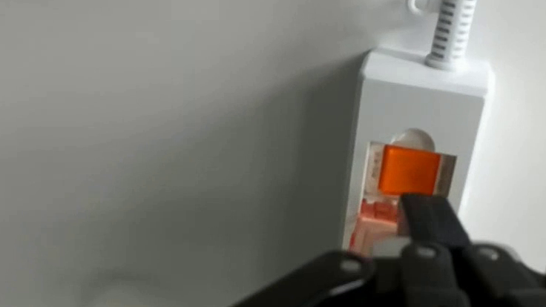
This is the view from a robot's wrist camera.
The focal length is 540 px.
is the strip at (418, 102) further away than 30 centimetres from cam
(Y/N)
N
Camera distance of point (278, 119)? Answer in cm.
25.8 centimetres
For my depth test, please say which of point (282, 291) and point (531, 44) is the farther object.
Point (531, 44)
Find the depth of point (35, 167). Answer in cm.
31.8 centimetres
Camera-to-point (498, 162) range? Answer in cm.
23.3 centimetres
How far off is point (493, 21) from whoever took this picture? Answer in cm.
21.0 centimetres
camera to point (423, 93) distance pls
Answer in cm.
19.1 centimetres
